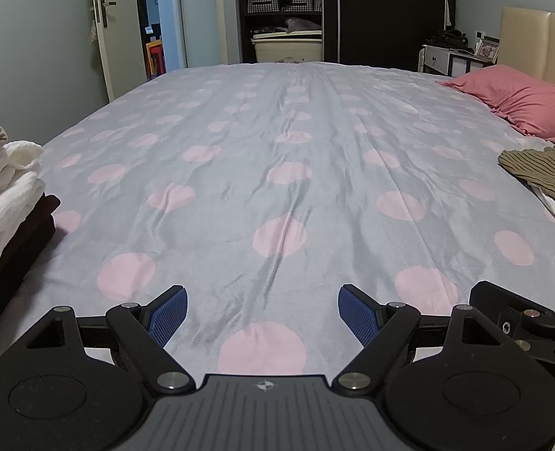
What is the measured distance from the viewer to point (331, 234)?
0.37 meters

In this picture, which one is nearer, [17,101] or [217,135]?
[217,135]

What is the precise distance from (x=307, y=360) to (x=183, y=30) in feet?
12.50

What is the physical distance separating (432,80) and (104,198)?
1.45m

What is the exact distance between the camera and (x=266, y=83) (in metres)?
1.03

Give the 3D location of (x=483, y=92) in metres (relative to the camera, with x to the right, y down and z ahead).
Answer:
(0.870, -0.543, 0.994)

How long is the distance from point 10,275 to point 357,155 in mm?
580

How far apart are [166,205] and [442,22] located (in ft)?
8.70

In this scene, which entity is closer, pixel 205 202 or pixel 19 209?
pixel 19 209

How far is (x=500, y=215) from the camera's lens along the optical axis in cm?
39.8

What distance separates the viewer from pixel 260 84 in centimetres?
103.0

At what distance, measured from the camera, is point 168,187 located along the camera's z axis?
0.46 m

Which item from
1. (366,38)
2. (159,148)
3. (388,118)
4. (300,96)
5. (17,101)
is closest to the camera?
(159,148)

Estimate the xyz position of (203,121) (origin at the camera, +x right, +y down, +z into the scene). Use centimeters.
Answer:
(-17.9, -25.3, 71.1)

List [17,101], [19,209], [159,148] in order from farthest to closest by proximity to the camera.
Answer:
[17,101], [159,148], [19,209]

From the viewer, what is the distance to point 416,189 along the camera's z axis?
452 millimetres

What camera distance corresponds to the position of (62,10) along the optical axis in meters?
1.19

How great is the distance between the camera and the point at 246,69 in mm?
1308

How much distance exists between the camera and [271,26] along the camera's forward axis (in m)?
2.23

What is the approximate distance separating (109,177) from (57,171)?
7.06 inches

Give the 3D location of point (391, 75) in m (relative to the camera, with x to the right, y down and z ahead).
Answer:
(0.537, -0.694, 1.253)

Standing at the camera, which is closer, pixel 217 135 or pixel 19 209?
pixel 19 209

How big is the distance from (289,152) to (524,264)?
0.44 m
